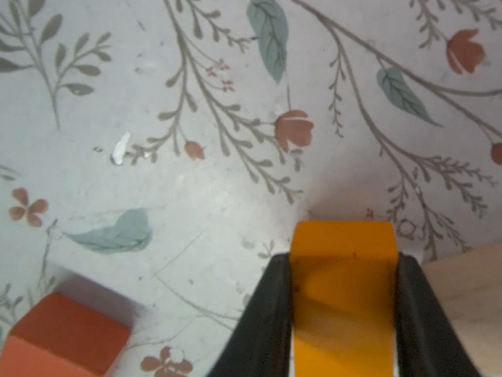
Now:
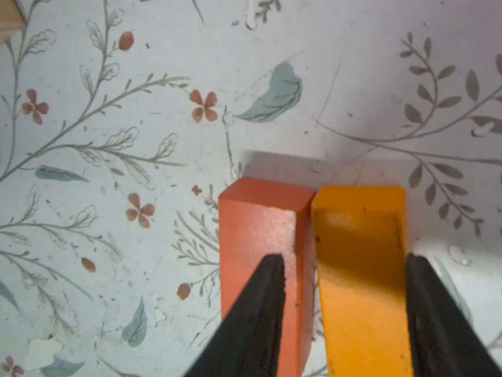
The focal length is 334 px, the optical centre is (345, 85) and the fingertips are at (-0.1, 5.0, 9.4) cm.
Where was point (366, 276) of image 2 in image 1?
out of view
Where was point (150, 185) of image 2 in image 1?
out of view
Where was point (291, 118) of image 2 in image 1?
[129, 260]
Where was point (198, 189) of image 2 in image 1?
out of view
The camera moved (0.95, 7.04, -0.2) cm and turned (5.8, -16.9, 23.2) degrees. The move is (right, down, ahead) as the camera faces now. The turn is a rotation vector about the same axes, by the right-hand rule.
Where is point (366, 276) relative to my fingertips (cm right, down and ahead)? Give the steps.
Same point in image 1: out of view, so can't triangulate
Depth by eye ≈ 10.0 cm
Right of the camera ≈ 0.7 cm
Down from the camera ≈ 5.4 cm
Offset = (right, down, depth) - fingertips = (0.7, 5.4, 10.0) - (-0.1, 5.0, 9.4) = (0.8, 0.4, 0.6) cm
Between the fingers? yes
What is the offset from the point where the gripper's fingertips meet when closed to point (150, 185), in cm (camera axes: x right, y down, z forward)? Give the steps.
Same point in image 1: out of view, so can't triangulate
Depth by eye ≈ 13.4 cm
Right of the camera ≈ -7.8 cm
Down from the camera ≈ 3.8 cm
Offset = (right, down, depth) - fingertips = (-7.8, 3.8, 13.4) - (-0.1, 5.0, 9.4) = (-7.7, -1.2, 4.0) cm
Between the fingers? no
